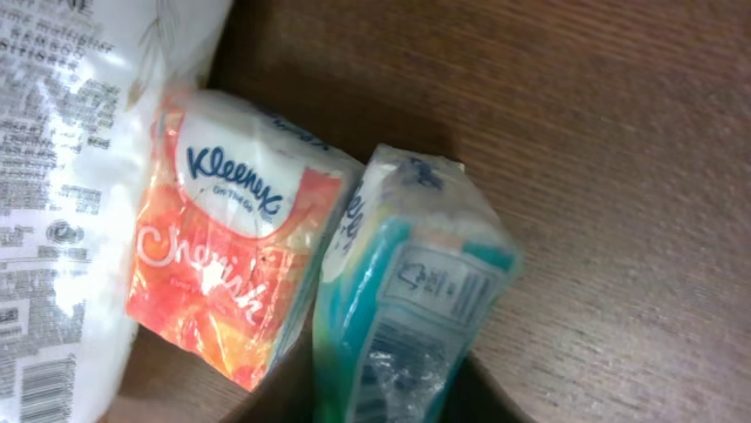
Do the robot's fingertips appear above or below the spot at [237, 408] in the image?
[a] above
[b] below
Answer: a
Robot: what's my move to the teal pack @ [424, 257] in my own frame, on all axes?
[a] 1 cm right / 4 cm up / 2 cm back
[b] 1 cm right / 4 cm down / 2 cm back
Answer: a
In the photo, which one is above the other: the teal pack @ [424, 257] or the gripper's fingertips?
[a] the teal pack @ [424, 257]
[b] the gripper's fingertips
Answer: a
